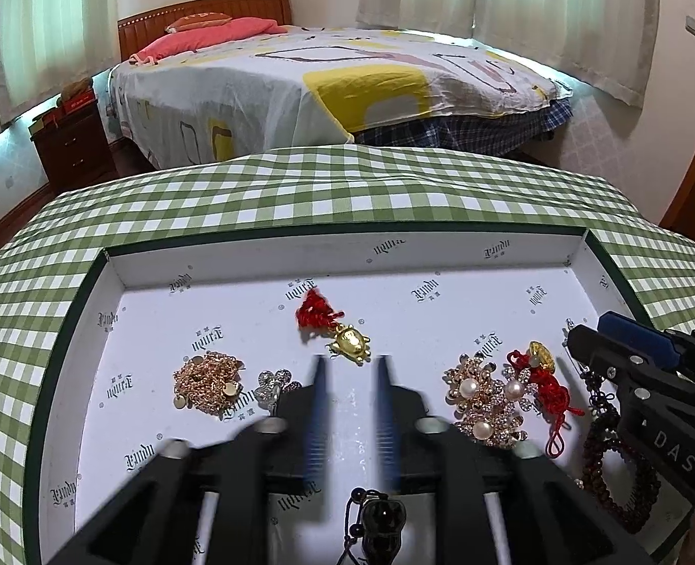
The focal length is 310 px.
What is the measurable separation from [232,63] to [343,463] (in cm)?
56.0

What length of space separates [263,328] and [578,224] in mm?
273

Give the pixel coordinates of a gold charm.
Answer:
(542,360)

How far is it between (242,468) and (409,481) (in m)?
0.041

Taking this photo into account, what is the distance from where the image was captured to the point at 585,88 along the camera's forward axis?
3.043 feet

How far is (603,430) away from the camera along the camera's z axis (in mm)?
104

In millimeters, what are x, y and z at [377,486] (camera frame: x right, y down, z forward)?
(12, 83, 108)

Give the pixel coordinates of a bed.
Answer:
(352, 82)

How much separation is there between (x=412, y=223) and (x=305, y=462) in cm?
13.4

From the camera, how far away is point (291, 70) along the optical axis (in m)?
0.336

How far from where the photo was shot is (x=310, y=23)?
1.798m

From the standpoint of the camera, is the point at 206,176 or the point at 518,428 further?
the point at 206,176

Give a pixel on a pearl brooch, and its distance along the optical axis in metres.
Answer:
(479, 397), 0.127 metres

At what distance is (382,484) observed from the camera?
0.357 ft

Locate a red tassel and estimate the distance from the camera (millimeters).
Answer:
(315, 312), 153 millimeters

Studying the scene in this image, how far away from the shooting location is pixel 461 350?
152 mm

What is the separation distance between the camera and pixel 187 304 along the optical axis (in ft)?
0.549

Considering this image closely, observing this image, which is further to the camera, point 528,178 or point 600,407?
point 528,178

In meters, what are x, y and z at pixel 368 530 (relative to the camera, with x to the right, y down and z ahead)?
(0.007, 0.090, 0.087)

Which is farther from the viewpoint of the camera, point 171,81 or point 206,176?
point 171,81

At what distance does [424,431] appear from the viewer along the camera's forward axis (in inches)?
3.09
